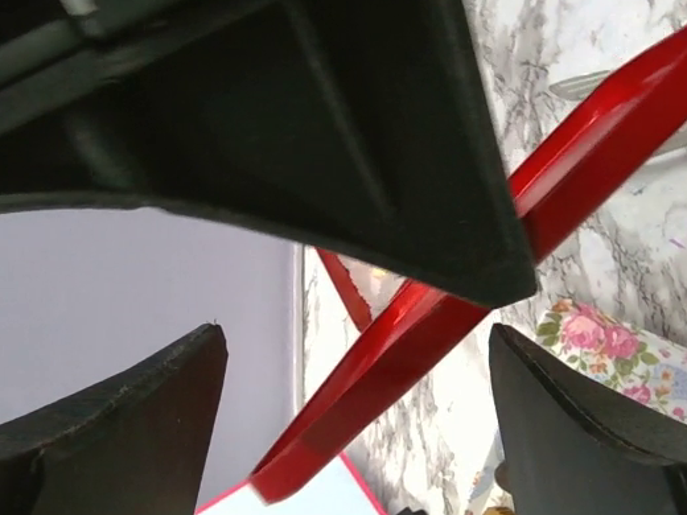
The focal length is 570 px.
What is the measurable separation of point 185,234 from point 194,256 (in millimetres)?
31

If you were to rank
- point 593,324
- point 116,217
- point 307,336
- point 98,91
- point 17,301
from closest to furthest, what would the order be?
point 98,91, point 593,324, point 17,301, point 116,217, point 307,336

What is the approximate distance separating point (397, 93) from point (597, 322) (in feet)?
1.191

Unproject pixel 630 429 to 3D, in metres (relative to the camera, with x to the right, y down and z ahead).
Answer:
(0.041, 0.024, 0.078)

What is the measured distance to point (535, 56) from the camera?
51.5 centimetres

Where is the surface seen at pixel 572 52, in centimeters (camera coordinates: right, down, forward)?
(19.8, -17.7, 48.2)

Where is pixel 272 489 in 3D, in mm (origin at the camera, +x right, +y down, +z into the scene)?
(-20, 65, 160)

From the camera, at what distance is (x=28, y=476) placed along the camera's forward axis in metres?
0.068

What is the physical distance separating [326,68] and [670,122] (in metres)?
0.078

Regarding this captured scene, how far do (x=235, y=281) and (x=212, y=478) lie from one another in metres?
0.241

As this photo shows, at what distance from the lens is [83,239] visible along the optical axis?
65.7cm

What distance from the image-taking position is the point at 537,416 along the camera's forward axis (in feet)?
0.338

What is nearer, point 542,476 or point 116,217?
point 542,476

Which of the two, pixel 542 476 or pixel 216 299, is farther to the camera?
pixel 216 299

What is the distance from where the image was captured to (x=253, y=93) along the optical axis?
0.316ft

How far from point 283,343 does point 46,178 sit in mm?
686

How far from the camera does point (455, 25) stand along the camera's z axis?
86 mm

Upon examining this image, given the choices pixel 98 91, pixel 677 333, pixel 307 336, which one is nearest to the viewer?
pixel 98 91

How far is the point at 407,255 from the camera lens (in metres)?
0.115

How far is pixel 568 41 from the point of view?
486 mm

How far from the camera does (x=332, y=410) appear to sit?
14.9 centimetres

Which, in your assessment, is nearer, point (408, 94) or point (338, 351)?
point (408, 94)

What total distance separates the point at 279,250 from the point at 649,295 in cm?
52.7
